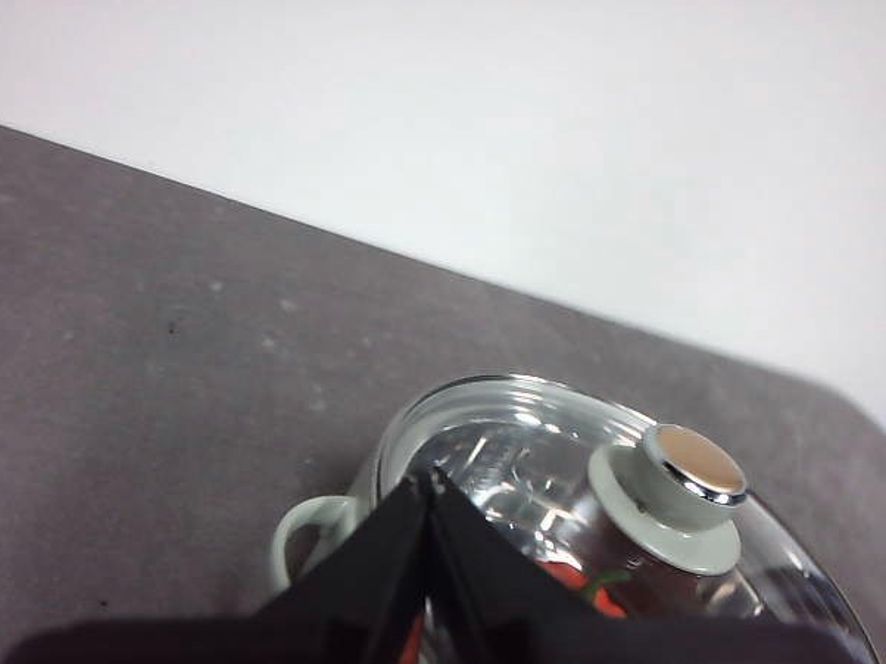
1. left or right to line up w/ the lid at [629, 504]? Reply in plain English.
From the hand's current position, the lid at [629, 504] is to the right.
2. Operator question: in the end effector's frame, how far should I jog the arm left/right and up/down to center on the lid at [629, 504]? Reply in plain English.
The in-plane displacement from the gripper axis to the lid at [629, 504] amounts to 8.3 centimetres to the right and 8.2 centimetres down.
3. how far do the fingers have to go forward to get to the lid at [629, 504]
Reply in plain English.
Counting only the direction the gripper points, the lid at [629, 504] is ahead of the jaw tips by 12.0 centimetres.
